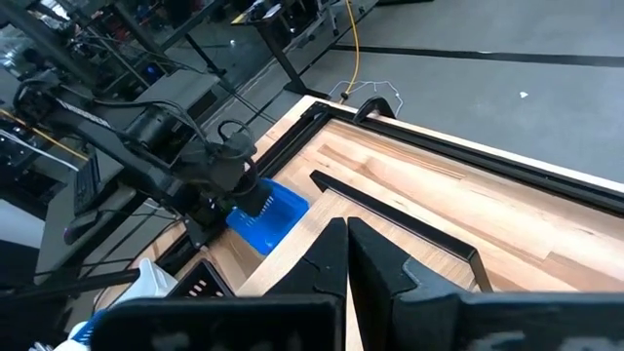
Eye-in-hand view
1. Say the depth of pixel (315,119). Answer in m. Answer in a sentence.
The depth is 0.80 m.
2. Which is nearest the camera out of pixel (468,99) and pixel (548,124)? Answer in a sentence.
The nearer one is pixel (548,124).
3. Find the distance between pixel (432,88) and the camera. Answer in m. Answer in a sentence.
It's about 2.19 m away.
